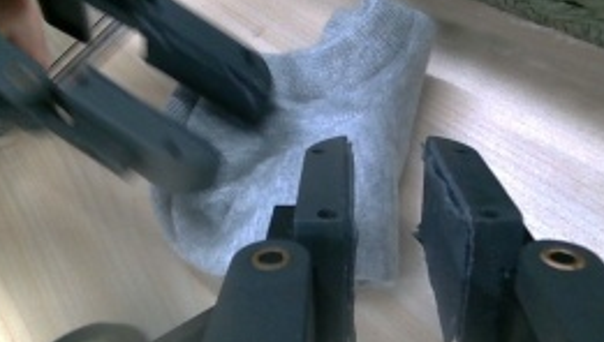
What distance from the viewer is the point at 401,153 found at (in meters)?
0.132

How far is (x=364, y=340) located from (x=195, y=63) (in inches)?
3.36

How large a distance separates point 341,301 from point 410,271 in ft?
0.223

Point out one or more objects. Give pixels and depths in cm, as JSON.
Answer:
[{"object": "grey sock", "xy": [350, 102], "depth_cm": 13.8}]

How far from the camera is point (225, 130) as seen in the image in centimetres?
14.8

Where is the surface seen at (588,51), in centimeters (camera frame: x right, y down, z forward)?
(8.4, -3.5, 13.8)

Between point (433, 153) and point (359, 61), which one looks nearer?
point (433, 153)

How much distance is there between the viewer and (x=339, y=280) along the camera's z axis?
0.069 metres

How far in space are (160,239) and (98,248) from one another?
2.8 centimetres

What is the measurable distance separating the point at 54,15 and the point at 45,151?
0.080m

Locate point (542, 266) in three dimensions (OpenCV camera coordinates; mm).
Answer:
(31, 12, 63)

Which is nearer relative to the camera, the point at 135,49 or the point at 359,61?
the point at 359,61

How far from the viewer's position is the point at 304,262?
2.52 inches

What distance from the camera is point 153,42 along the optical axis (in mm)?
137

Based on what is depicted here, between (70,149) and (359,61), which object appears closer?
(359,61)

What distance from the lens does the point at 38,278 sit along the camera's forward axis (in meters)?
0.196

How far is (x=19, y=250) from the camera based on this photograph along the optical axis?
0.208 meters

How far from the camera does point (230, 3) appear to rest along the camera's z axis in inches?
8.87
